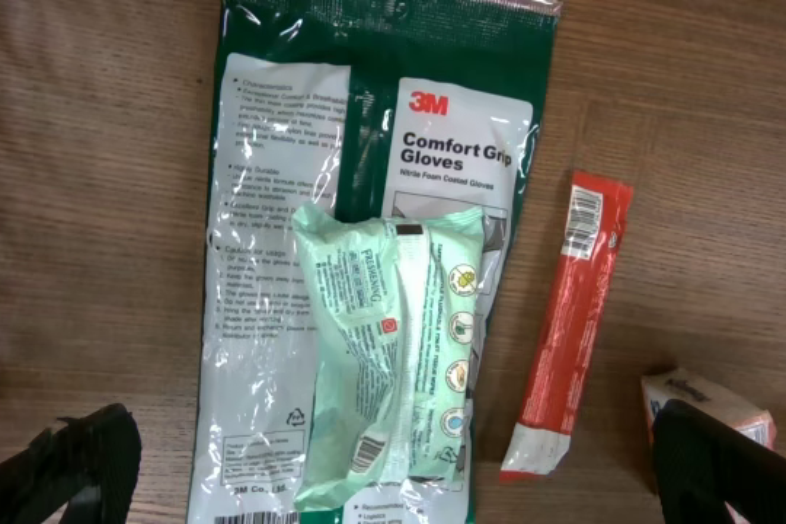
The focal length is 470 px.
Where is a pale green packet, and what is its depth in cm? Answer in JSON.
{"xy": [387, 267], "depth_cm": 18.0}
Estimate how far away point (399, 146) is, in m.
0.20
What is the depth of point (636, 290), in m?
0.24
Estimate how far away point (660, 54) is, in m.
0.22
